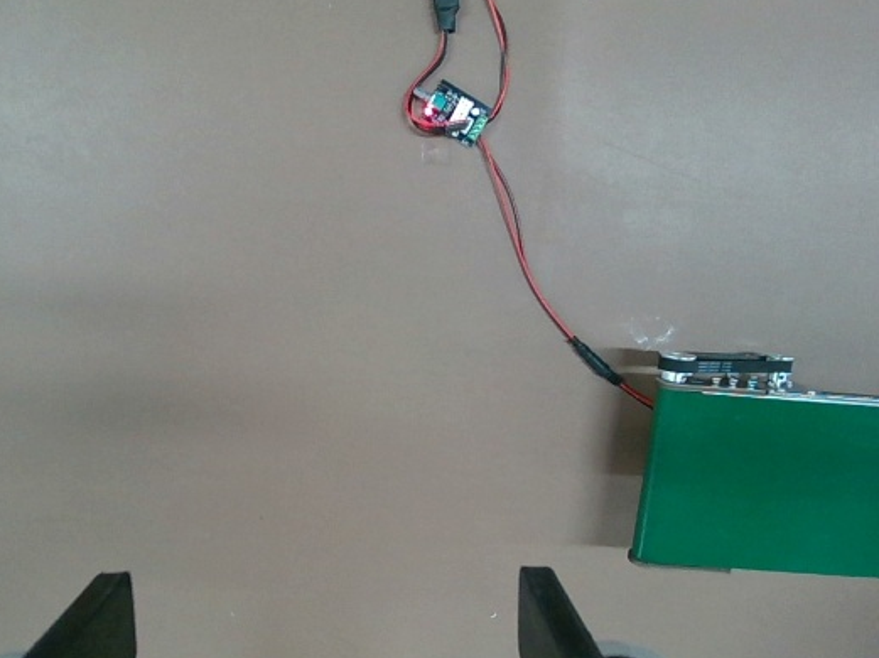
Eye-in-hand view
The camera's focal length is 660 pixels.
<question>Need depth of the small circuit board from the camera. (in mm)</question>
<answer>532 mm, roughly.</answer>
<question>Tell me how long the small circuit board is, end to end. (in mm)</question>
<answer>around 51 mm</answer>
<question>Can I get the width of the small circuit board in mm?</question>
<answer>Maybe 32 mm.</answer>
